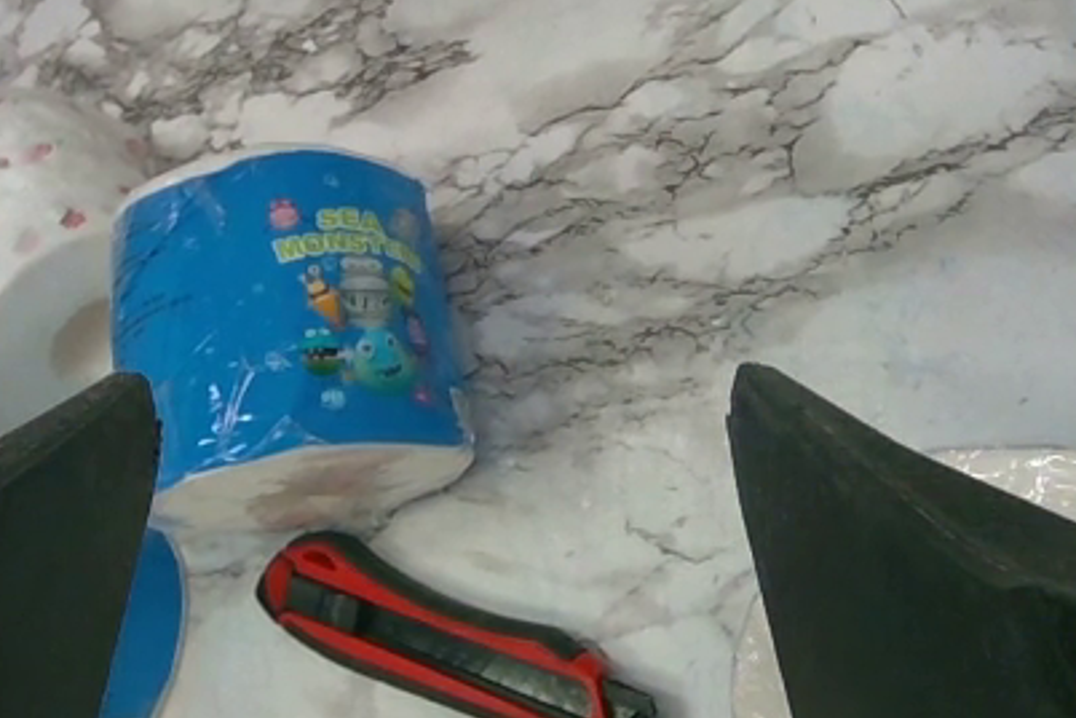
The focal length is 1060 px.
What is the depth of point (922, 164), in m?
0.322
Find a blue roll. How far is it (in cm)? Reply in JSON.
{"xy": [279, 304], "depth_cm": 31.0}
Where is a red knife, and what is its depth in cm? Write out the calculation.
Pixel: (512, 673)
Opposite edges: (440, 699), (479, 611)
Apparent span = sqrt((479 - 440)**2 + (699 - 611)**2) = 96 px
True span ~ 3.1 cm
Depth = focal length * true span / apparent span = 1060 * 3.1 / 96 = 34.2 cm
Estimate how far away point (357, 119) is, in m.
0.447
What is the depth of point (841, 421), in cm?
11.7
